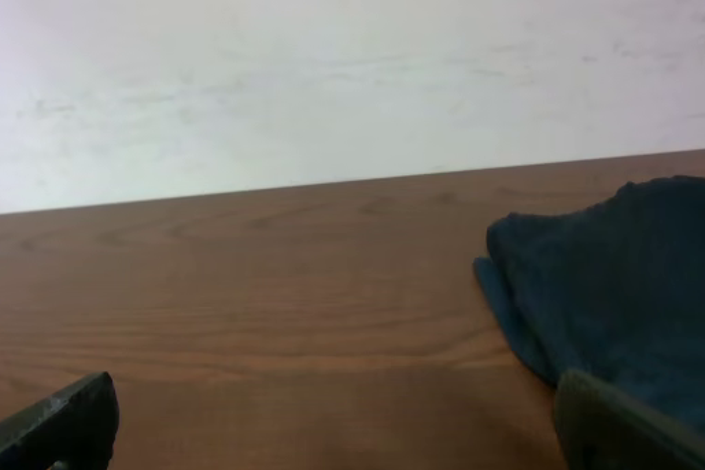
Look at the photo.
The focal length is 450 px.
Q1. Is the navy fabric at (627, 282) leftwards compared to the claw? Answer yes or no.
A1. No

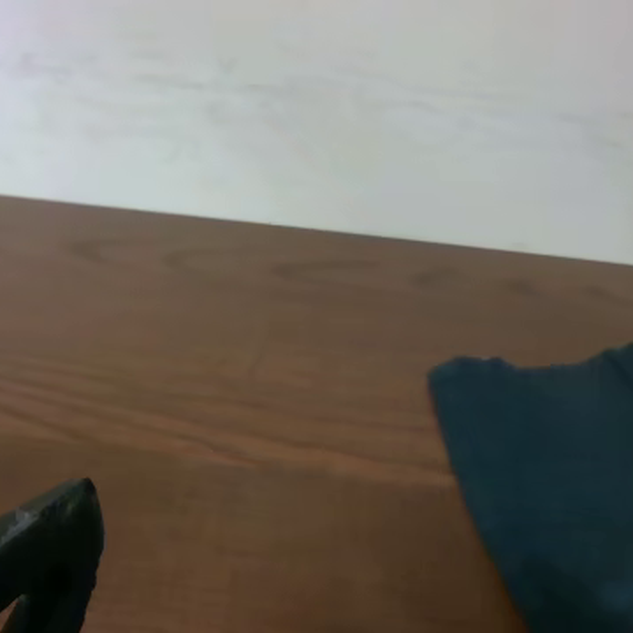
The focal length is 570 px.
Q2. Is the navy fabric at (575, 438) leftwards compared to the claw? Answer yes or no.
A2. No

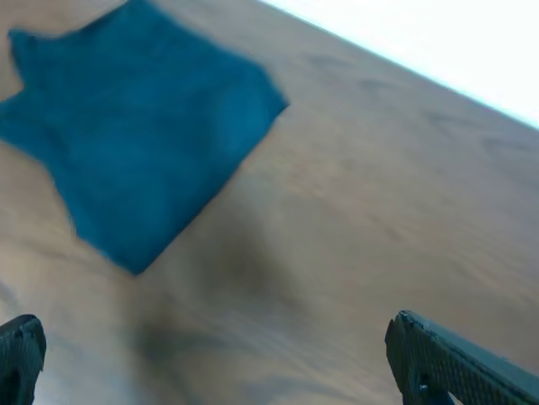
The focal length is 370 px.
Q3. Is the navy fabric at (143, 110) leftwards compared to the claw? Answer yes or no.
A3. Yes

